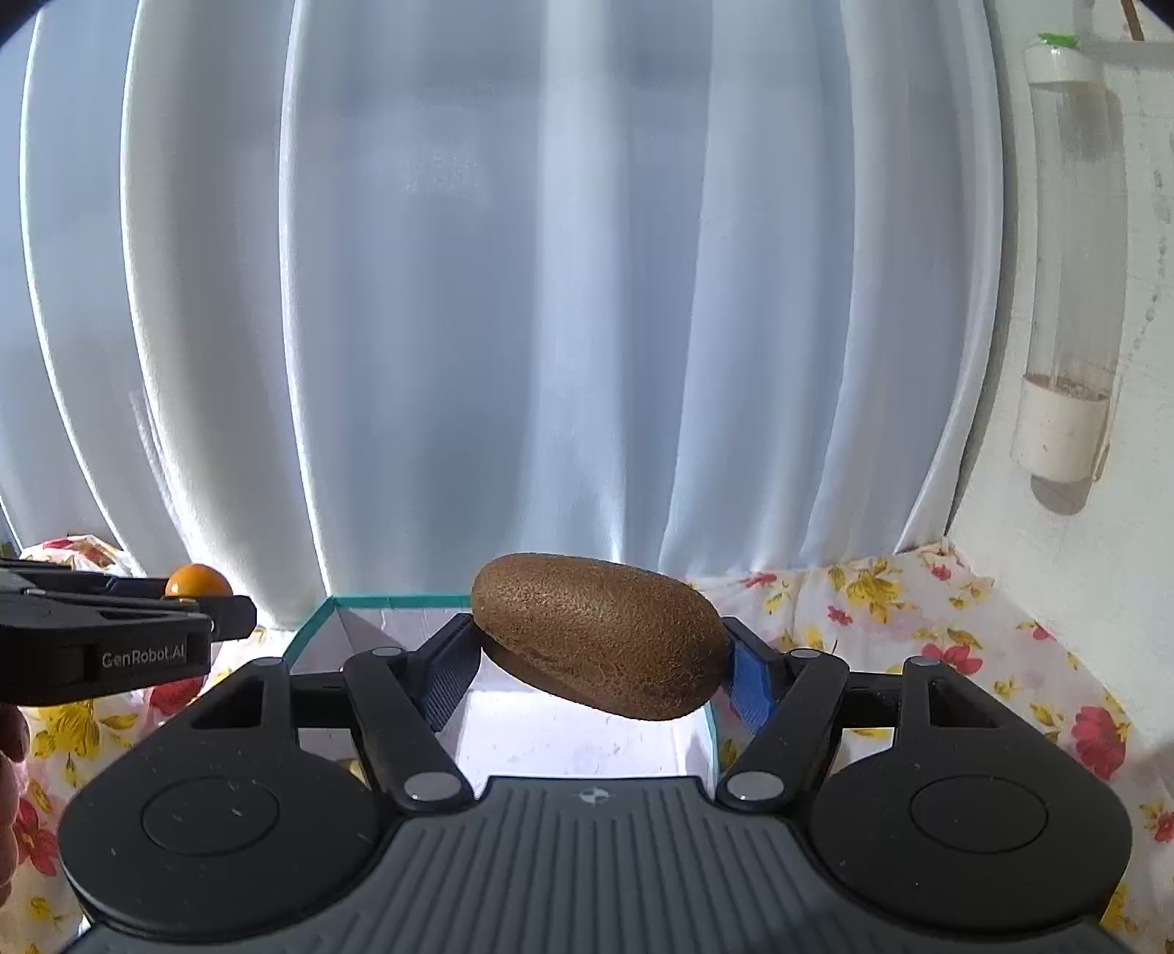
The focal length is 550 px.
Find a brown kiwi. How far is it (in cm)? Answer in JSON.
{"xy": [602, 632], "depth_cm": 11.5}
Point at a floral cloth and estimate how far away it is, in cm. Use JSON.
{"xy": [917, 624], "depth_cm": 49.0}
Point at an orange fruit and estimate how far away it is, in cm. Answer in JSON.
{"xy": [197, 580], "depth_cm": 17.4}
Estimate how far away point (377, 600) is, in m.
0.41
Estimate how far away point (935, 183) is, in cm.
39.3
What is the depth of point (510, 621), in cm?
12.3
